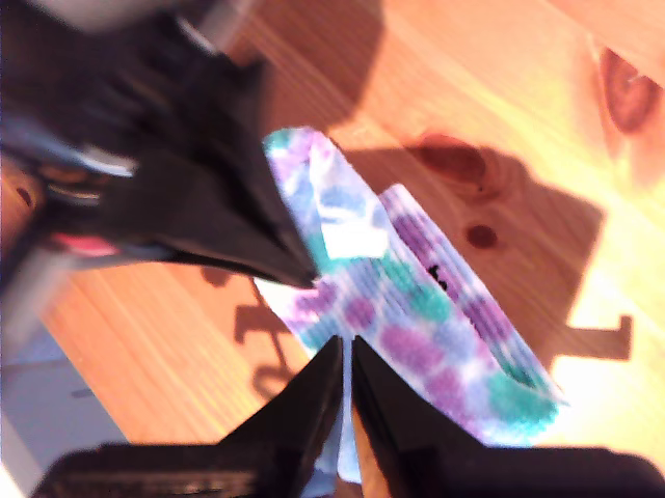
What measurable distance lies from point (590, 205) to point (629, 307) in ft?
0.157

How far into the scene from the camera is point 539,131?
0.730 ft

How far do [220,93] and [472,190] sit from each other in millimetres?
134

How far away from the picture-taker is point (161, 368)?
273 millimetres

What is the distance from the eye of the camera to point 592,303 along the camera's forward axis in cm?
21.3

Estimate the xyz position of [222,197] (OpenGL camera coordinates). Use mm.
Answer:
(-36, 16, -147)

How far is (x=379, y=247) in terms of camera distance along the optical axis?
0.710 feet

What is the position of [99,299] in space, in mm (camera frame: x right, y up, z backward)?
(-145, -31, -287)

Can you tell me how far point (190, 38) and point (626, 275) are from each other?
0.649 ft

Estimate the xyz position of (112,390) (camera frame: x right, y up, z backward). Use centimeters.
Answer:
(-13.4, -8.4, -28.1)

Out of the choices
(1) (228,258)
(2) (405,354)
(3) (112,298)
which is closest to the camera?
(1) (228,258)

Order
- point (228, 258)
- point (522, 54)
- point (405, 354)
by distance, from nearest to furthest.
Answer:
point (228, 258), point (405, 354), point (522, 54)

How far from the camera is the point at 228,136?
14.6 cm

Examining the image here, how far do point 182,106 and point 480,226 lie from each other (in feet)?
0.491

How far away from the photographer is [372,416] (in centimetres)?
9.1

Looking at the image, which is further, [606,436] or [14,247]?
[606,436]

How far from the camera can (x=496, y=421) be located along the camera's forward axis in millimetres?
196

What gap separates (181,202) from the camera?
127mm

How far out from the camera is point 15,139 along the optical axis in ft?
0.379

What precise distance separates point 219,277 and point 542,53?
20.0 centimetres

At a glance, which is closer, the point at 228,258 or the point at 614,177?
the point at 228,258

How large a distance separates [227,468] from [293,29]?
9.95 inches
